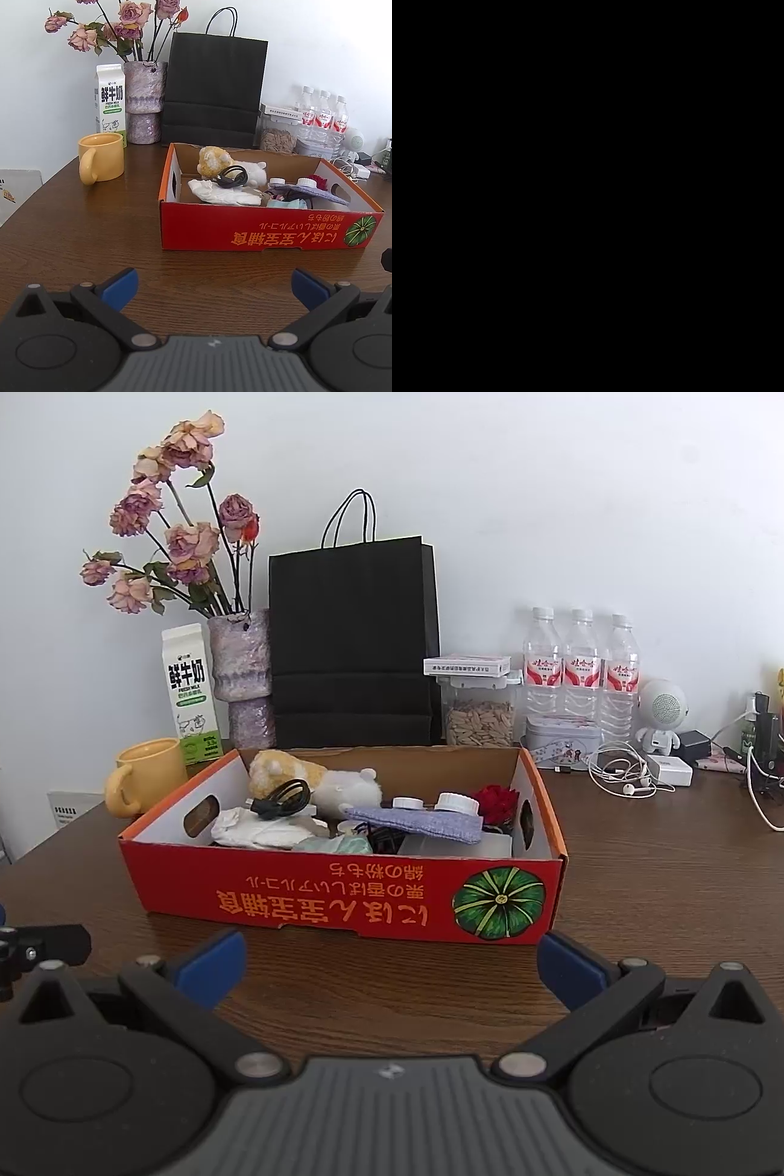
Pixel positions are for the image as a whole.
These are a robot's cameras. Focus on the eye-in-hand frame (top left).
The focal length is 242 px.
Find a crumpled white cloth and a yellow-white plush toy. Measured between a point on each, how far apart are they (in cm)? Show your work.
Crumpled white cloth: at (217, 192), depth ≈ 34.7 cm
Yellow-white plush toy: at (217, 161), depth ≈ 37.6 cm
Gap in the image plane ≈ 5.1 cm
Depth gap = 37.6 - 34.7 = 2.9 cm
Straight-line distance = sqrt(gap in the image plane^2 + depth gap^2) = sqrt(5.1^2 + 2.9^2) = 5.9 cm
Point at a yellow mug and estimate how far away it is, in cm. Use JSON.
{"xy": [101, 161], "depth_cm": 41.1}
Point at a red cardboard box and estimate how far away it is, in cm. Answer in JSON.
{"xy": [258, 234], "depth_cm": 29.3}
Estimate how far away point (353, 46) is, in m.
0.56
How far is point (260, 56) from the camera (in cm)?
51.6
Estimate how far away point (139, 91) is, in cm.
55.6
